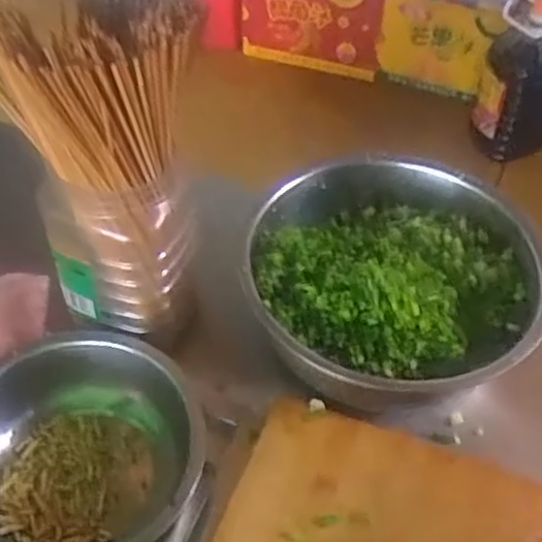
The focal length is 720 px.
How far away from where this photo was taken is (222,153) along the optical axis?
185.8cm

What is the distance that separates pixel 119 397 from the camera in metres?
0.576

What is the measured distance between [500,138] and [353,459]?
1.251m

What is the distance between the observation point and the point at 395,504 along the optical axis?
51.6 centimetres

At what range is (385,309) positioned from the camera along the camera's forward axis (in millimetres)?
526

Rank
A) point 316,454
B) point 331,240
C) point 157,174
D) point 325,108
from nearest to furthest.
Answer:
point 157,174 < point 316,454 < point 331,240 < point 325,108

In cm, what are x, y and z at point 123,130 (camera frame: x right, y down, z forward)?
(-9.0, -8.6, 43.7)

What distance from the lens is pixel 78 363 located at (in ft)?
1.835

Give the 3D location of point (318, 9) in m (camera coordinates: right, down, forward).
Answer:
(0.114, -0.630, 1.743)

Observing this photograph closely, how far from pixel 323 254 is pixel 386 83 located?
1.436 meters

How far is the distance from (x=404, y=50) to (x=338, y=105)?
27.0cm

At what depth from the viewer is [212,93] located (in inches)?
68.40

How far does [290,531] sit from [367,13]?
61.92 inches

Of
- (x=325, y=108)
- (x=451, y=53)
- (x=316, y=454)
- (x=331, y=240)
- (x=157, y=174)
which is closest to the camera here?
(x=157, y=174)

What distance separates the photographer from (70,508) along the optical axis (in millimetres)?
539

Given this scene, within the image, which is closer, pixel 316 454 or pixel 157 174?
pixel 157 174

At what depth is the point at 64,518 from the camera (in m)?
0.533

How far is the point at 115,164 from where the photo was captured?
0.452 m

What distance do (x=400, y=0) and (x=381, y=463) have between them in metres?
1.276

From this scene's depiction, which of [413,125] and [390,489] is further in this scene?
[413,125]

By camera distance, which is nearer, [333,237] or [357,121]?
[333,237]

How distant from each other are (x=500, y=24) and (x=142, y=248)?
1.432 meters

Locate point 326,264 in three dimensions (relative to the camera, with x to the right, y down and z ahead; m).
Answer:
(0.044, -0.005, 0.573)
